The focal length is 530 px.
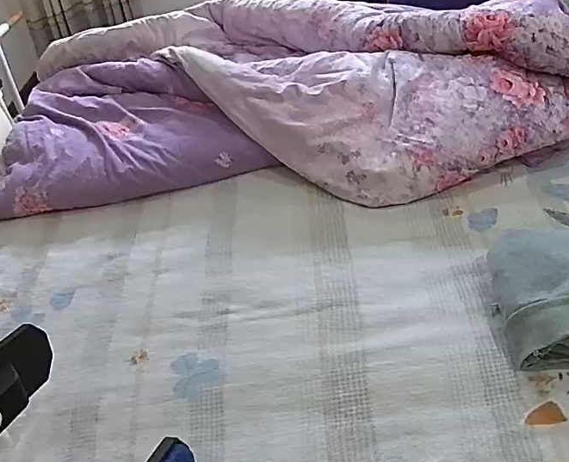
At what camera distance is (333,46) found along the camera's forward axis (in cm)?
134.4

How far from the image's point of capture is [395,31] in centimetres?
121.3

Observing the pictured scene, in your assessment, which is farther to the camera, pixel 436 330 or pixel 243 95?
pixel 243 95

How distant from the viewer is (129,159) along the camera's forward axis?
118.2 centimetres

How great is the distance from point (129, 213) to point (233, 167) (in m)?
0.252

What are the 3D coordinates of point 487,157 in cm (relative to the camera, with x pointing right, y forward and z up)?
(39.8, 100.0, 15.6)

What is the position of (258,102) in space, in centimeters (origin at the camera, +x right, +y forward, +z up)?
(-6.2, 113.4, 27.8)

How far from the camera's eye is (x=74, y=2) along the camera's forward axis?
3098mm

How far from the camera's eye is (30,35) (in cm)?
321.7

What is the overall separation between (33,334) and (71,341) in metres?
0.841

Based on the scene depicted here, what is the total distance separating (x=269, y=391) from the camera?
0.763 metres

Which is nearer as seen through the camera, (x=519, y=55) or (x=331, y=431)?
(x=331, y=431)

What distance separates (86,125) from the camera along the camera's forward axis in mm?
1310

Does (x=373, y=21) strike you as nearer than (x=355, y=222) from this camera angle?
No

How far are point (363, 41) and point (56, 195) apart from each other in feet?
2.719

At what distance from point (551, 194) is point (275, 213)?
0.561m

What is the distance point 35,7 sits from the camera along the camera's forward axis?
3077 mm

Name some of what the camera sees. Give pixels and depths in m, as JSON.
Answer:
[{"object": "folded grey cloth garment", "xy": [560, 297], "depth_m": 0.687}]
